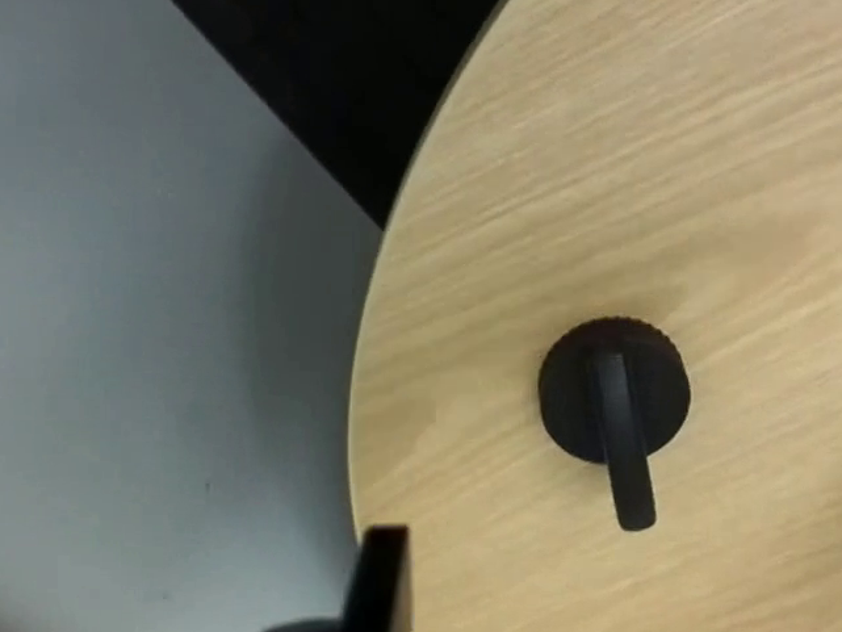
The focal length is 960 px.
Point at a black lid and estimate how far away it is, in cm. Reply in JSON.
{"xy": [577, 400], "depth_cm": 43.2}
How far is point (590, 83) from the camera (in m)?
0.38
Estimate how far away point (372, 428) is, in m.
0.47
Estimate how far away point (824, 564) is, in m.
0.52
